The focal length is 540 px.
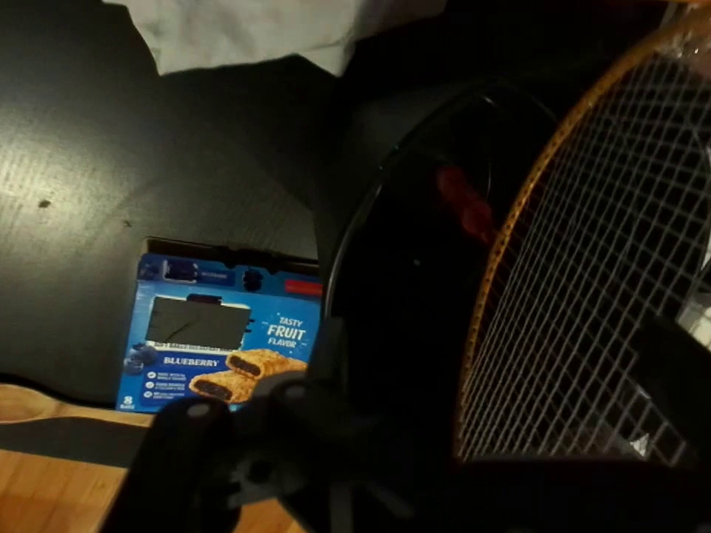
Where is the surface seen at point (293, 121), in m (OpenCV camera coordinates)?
(-0.056, -0.134, 0.508)

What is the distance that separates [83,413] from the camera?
0.57 metres

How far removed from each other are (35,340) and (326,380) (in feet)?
1.63

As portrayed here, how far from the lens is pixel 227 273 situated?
1.722 ft

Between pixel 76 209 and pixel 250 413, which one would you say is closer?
pixel 250 413

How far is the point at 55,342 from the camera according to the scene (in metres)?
0.53

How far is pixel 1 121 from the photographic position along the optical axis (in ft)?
1.45

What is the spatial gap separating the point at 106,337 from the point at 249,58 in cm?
30.0

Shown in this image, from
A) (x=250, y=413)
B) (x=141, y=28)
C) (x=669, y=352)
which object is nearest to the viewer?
(x=250, y=413)

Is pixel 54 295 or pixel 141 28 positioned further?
pixel 54 295

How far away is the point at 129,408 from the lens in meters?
0.54

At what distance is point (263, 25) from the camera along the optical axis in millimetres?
453

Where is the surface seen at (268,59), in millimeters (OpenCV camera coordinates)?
(-74, -179, 477)

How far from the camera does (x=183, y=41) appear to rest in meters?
0.44

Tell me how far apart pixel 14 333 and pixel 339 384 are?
495 millimetres

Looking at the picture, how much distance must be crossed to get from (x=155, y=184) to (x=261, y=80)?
13.2 cm

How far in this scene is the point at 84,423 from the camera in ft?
1.90

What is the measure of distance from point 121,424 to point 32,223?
23.2 cm

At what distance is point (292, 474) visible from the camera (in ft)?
0.38

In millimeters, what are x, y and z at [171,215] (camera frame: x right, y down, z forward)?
(-168, -47, 514)

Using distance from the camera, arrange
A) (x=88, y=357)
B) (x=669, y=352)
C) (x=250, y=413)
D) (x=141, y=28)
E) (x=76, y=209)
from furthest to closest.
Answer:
1. (x=88, y=357)
2. (x=76, y=209)
3. (x=141, y=28)
4. (x=669, y=352)
5. (x=250, y=413)

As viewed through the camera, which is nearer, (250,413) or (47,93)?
(250,413)
